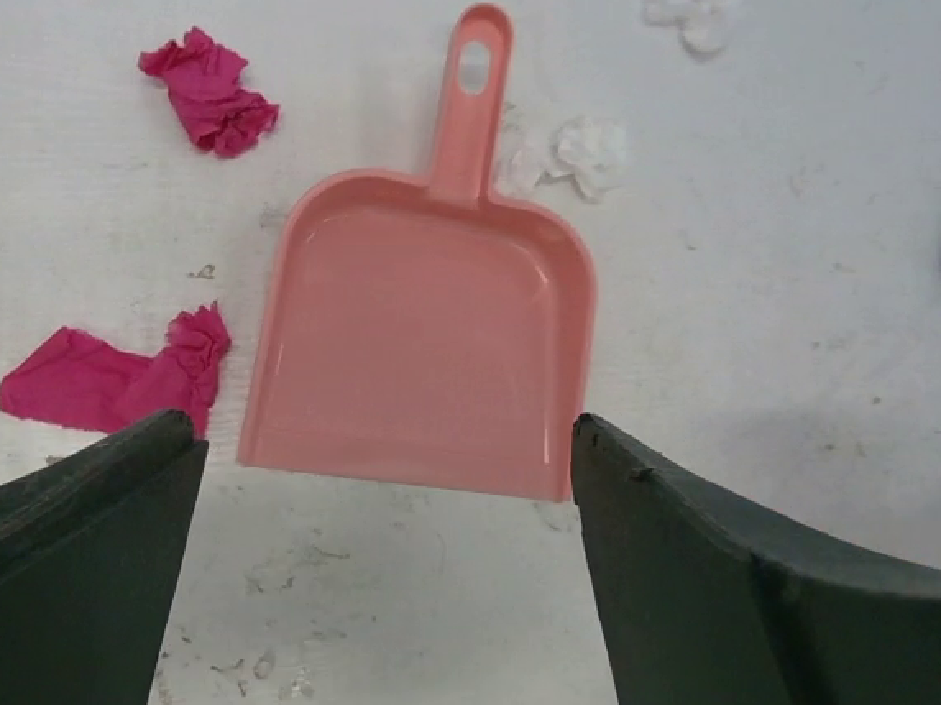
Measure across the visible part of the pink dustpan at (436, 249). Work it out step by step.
Real size: about 20.2 cm
Edge pixels: (403, 481), (471, 6)
Apparent size = sqrt((471 - 403)^2 + (481 - 6)^2) = 480 px
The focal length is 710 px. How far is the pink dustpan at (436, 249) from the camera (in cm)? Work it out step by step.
Depth = focal length * real size / apparent size = 710 * 20.2 / 480 = 29.9 cm
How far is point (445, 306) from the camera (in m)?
0.320
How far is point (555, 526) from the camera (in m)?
0.319
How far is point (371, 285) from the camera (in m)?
0.312
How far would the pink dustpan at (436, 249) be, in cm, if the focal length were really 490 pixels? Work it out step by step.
Depth = focal length * real size / apparent size = 490 * 20.2 / 480 = 20.6 cm
